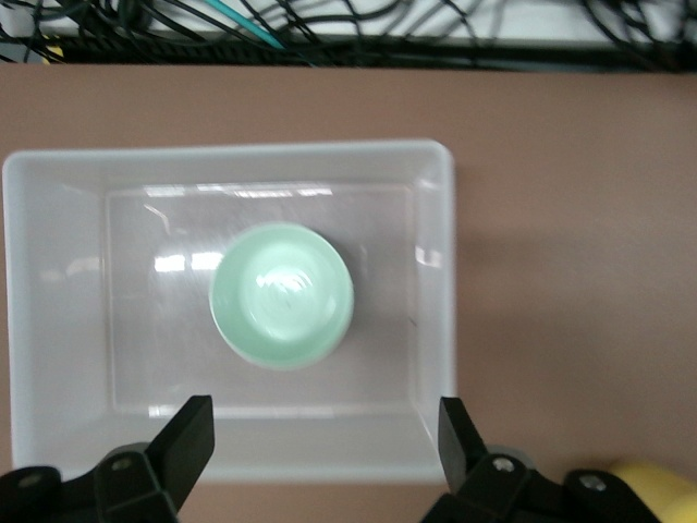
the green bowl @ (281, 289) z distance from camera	39.7 centimeters
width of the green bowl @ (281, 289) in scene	13.2 centimeters
